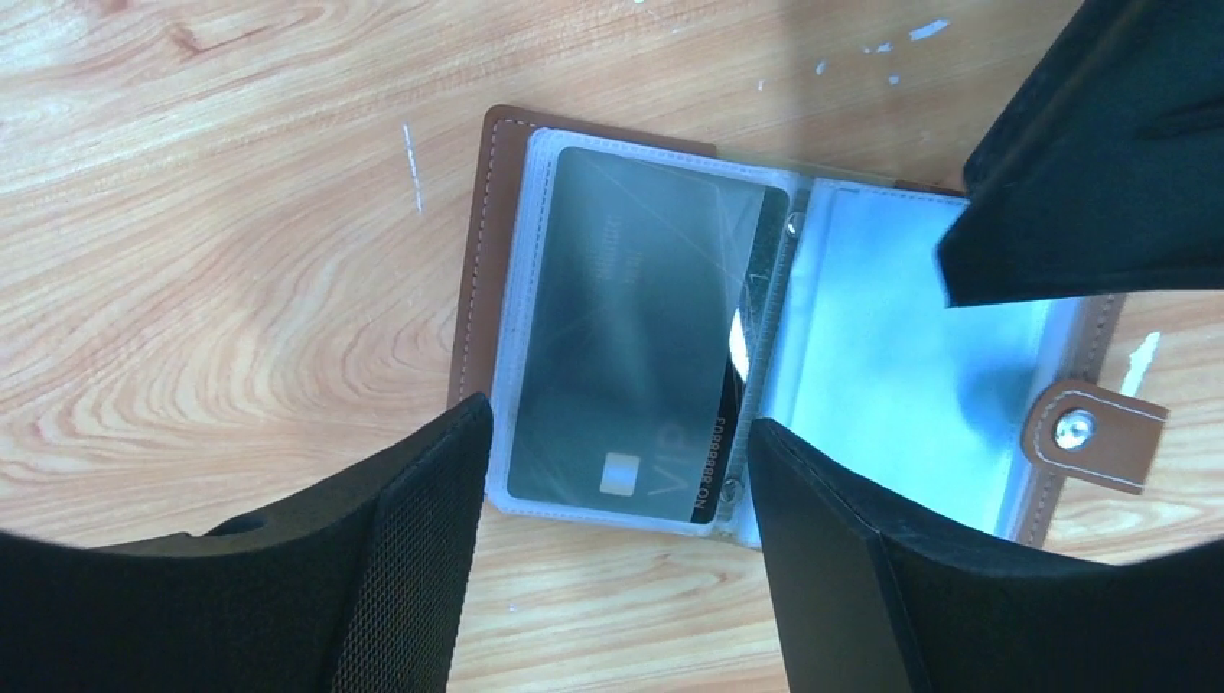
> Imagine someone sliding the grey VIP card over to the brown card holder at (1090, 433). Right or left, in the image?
right
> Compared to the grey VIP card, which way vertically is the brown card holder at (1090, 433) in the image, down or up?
down
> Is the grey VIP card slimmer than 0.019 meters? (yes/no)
No.
